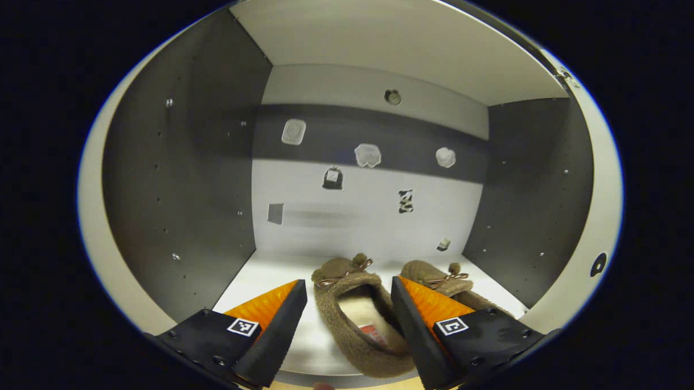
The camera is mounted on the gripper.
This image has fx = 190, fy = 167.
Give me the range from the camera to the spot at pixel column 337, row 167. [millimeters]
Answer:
334 mm
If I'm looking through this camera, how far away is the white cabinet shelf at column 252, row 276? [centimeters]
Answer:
26.3 cm
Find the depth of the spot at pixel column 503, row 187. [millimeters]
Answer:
296 mm
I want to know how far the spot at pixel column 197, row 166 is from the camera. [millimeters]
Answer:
153 mm
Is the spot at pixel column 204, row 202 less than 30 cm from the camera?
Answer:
yes
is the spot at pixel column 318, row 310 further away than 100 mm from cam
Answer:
yes
